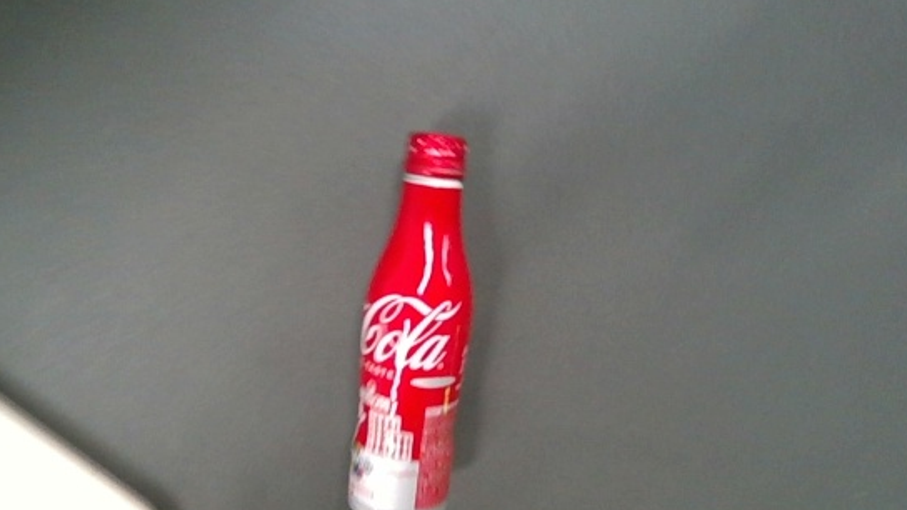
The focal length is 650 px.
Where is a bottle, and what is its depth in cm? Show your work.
Location: (412, 342)
Edges: (361, 325), (471, 336)
Size in pixels = √((471 - 361)² + (336 - 325)²) = 111 px
Physical size ≈ 4.9 cm
Distance = focal length × physical size / size in pixels = 650 × 4.9 / 111 = 28.7 cm
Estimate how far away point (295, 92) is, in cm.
30.1
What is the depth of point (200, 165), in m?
0.308
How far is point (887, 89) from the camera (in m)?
0.314
